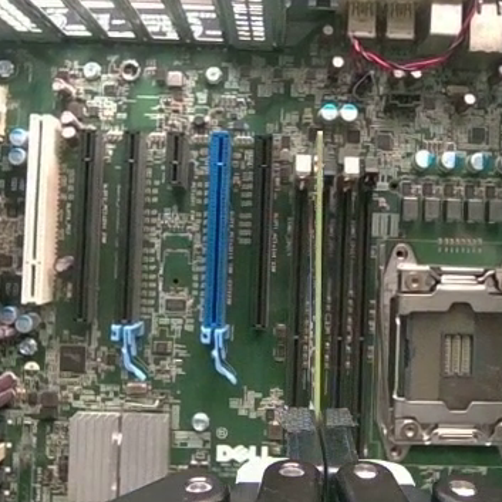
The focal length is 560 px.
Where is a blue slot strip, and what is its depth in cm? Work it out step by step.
Location: (215, 231)
Edges: (213, 131), (219, 374)
Apparent size = sqrt((219 - 213)^2 + (374 - 131)^2) = 243 px
Actual size: about 11.0 cm
Depth = focal length * actual size / apparent size = 560 * 11.0 / 243 = 25.3 cm
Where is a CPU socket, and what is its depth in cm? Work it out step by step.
Location: (458, 353)
Edges: (454, 445), (460, 267)
Apparent size = sqrt((460 - 454)^2 + (445 - 267)^2) = 178 px
Actual size: about 8.4 cm
Depth = focal length * actual size / apparent size = 560 * 8.4 / 178 = 26.4 cm
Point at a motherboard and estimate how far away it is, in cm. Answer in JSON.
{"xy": [177, 289], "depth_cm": 26.6}
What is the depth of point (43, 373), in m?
0.26
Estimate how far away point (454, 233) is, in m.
0.27
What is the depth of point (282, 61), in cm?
27.1
